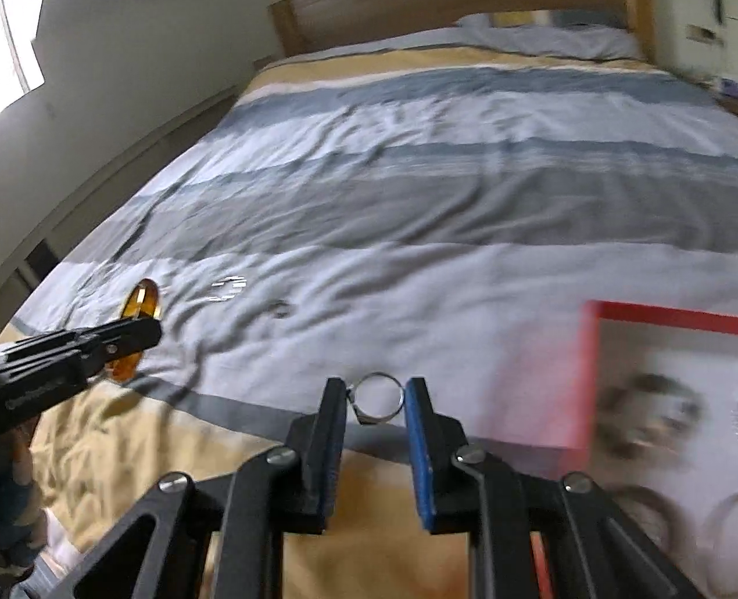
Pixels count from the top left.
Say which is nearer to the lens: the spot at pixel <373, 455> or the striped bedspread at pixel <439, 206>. the spot at pixel <373, 455>
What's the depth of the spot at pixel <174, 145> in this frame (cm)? 150.1 cm
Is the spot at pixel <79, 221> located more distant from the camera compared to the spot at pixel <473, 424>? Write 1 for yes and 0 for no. 1
